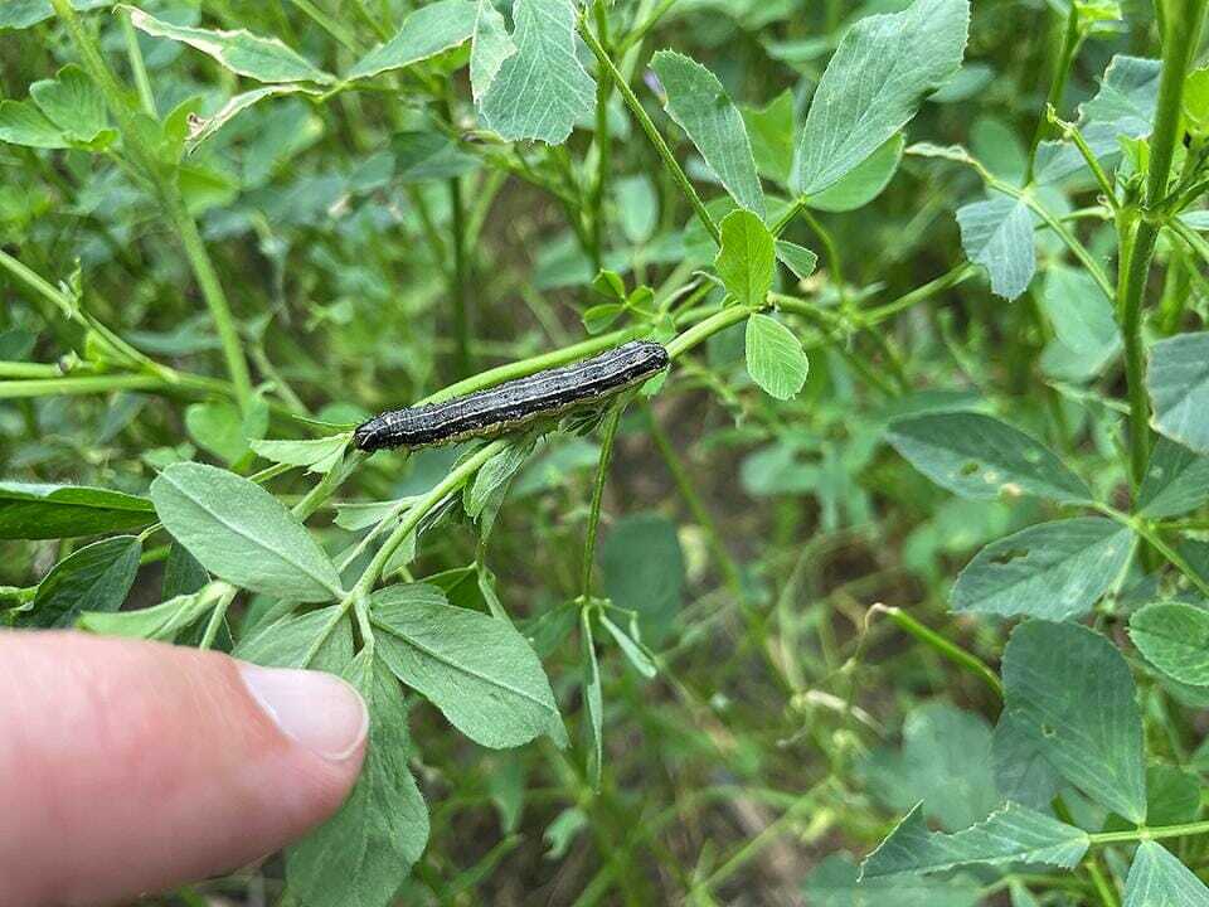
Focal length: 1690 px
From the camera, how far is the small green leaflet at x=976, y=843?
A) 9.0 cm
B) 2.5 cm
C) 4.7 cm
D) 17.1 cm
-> D)
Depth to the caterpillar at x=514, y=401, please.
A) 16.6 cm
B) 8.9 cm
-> A)
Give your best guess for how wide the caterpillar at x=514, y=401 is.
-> 0.5 cm.
